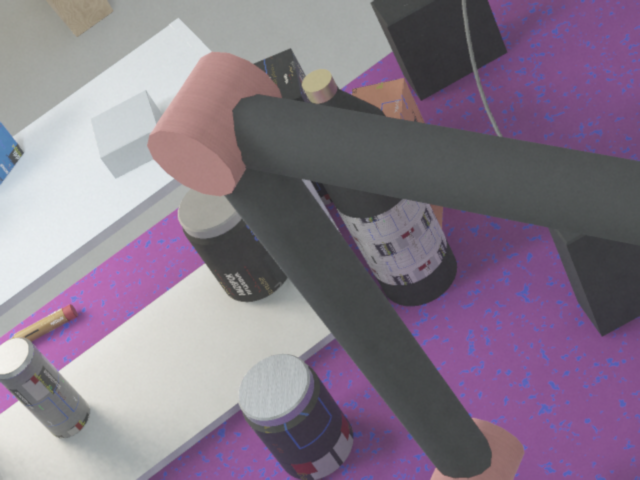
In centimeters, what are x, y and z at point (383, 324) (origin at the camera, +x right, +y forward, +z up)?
(4.7, 98.8, -6.2)

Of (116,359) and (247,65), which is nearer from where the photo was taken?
(247,65)

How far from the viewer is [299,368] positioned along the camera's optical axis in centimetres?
131.0

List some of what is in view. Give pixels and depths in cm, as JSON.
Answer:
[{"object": "box", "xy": [126, 133], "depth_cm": 126.7}]

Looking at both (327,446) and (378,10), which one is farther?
(378,10)

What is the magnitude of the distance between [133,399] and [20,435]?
0.146 m

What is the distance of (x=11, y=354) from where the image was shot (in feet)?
4.722

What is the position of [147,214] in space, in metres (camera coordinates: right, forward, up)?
(-0.404, 3.136, 0.060)

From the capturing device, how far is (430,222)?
4.609 feet

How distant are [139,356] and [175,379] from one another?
0.222ft

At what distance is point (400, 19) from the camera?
1572 mm

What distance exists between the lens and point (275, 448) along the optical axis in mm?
1326

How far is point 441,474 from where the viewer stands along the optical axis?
1.127m

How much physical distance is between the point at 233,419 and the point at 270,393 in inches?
6.65

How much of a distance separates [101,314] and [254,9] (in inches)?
77.60

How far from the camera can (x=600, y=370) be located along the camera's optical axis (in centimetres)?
132.4

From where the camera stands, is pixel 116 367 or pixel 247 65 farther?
pixel 116 367

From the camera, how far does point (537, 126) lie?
61.55 inches
